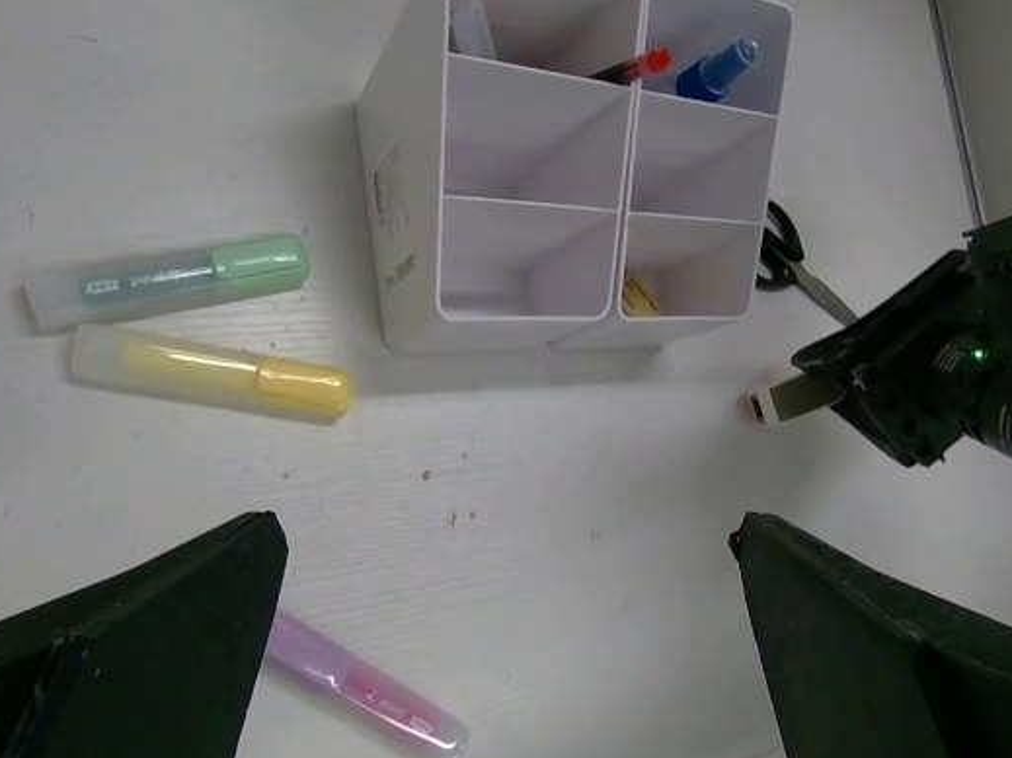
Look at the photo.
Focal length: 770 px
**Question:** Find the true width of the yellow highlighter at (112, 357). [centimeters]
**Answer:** 2.5

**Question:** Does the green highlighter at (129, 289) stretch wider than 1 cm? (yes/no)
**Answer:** Yes.

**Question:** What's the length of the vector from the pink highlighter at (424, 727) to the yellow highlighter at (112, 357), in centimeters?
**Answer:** 22.0

